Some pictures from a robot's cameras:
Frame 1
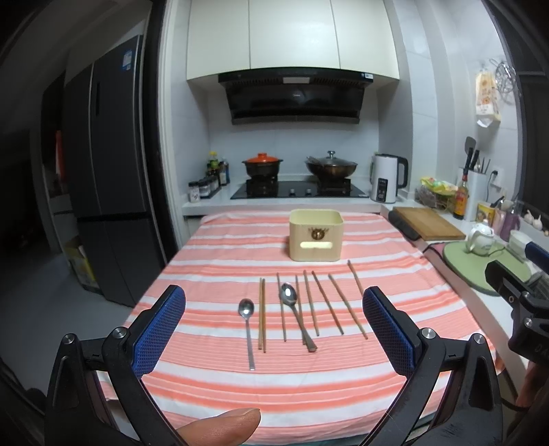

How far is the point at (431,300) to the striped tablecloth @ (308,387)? 38.4 centimeters
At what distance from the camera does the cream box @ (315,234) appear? 60.0 centimeters
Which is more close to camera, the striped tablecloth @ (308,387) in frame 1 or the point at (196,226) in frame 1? The striped tablecloth @ (308,387) in frame 1
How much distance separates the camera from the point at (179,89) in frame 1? 89.9 centimeters
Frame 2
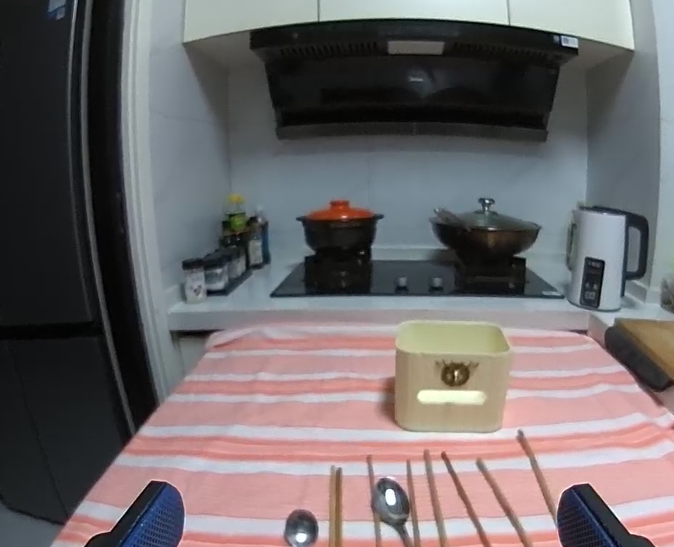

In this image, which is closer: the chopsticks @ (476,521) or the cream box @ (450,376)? The chopsticks
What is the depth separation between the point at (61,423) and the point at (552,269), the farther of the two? 24.9 centimeters
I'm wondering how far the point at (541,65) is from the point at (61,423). 179.2 centimeters
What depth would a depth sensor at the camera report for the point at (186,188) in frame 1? 109.2 centimeters
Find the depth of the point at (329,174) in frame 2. 152.8 centimeters
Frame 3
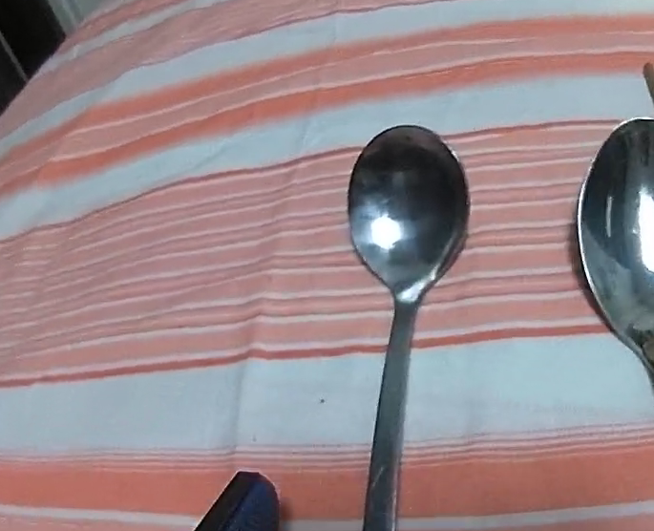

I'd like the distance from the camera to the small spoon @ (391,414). 13.4 centimeters
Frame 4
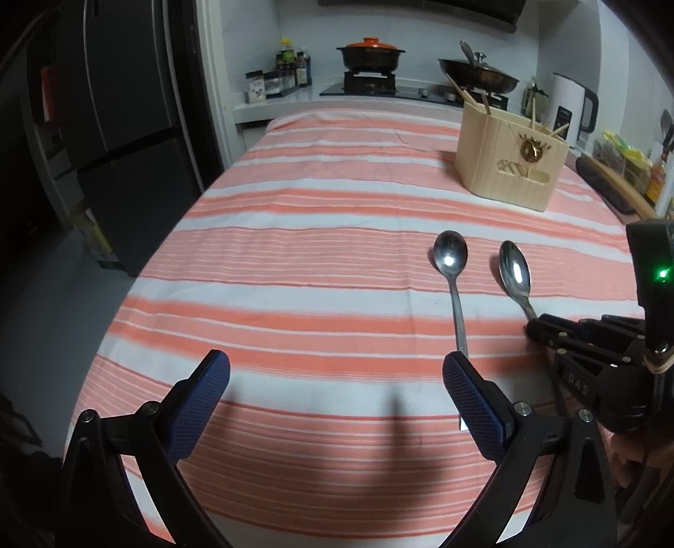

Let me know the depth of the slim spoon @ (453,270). 22.1 centimeters
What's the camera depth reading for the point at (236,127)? 65.5 centimeters
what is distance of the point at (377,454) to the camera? 13.0 centimeters
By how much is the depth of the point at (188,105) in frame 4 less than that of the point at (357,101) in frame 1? 59.0 centimeters
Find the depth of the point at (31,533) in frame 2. 118.9 centimeters
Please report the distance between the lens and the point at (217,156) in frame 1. 148.5 centimeters
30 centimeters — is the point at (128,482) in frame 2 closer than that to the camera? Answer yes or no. No
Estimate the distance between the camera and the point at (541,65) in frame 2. 116.1 centimeters
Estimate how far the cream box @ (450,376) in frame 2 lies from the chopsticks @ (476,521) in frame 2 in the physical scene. 20.8 centimeters
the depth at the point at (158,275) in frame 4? 23.9 centimeters
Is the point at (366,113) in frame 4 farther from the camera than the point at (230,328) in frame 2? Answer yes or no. No
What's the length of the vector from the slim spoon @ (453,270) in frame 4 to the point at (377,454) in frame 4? 16.8 centimeters
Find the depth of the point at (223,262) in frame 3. 18.9 centimeters
